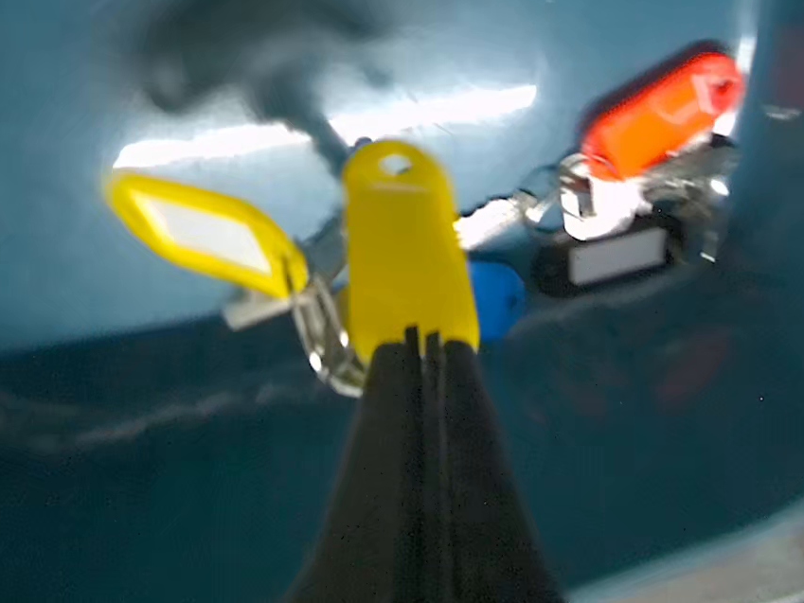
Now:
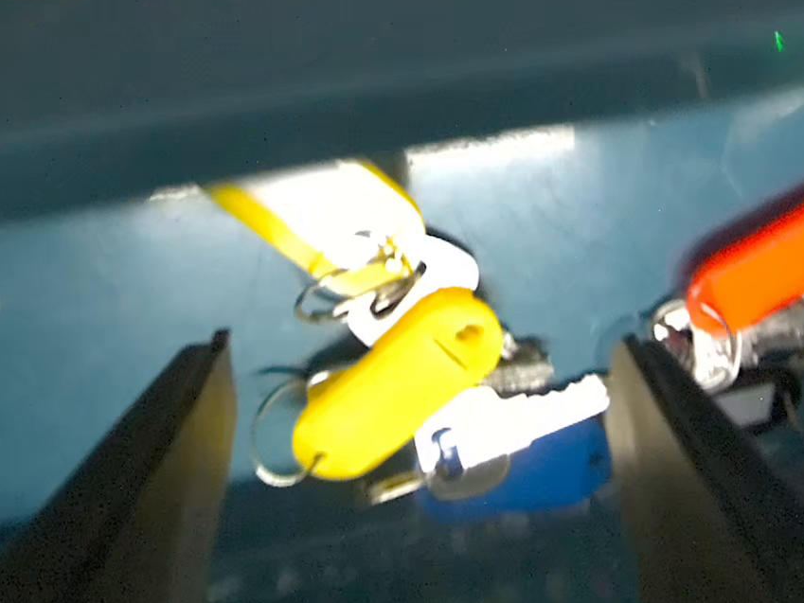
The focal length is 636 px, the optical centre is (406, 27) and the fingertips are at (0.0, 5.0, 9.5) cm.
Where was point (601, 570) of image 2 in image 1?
[525, 393]
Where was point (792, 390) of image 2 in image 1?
[676, 234]
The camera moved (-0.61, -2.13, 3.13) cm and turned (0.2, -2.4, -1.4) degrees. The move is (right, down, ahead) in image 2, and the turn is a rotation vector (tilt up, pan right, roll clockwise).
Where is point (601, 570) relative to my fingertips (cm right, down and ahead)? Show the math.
In image 1: (525, 393)
Lens distortion: small
Without the rotation = (525, 393) rotated by (-0.2, 2.4, 1.4) degrees = (544, 402)
Parallax in y = 402 − 570 = -168 px
Pixels from centre = 402 − 27 = 375 px
Depth = (focal length × move down − pixels from centre × move ahead) / parallax = (636 × (-2.13) − 375 × 3.13) / (-168) = (-1354.68 − 1173.75) / (-168) = -2528.43 / (-168) = 15.1 cm
Right of the camera ≈ 4.6 cm
Down from the camera ≈ 12.1 cm
From the fingertips = (right, down, depth) − fingertips = (4.6, 12.1, 15.1) − (0.0, 5.0, 9.5) = (4.6, 7.1, 5.6) cm
Would closing now pinch that exact spot? no
